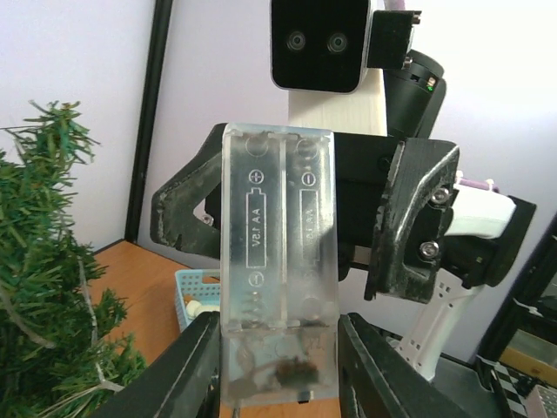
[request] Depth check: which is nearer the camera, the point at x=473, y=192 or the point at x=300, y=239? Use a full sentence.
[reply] Comparing the point at x=473, y=192 and the point at x=300, y=239, the smaller distance from the camera belongs to the point at x=300, y=239.
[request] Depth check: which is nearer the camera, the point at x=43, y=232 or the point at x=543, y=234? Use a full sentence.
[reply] Comparing the point at x=43, y=232 and the point at x=543, y=234, the smaller distance from the camera belongs to the point at x=43, y=232.
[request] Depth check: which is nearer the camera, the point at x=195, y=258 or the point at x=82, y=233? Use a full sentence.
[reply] Comparing the point at x=195, y=258 and the point at x=82, y=233, the smaller distance from the camera belongs to the point at x=82, y=233.
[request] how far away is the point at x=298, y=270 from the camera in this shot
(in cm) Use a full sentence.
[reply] The camera depth at the point at x=298, y=270 is 9.6 cm.
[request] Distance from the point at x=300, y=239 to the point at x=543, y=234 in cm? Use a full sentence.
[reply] A straight line from the point at x=543, y=234 to the point at x=300, y=239 would be 86.5 cm long.
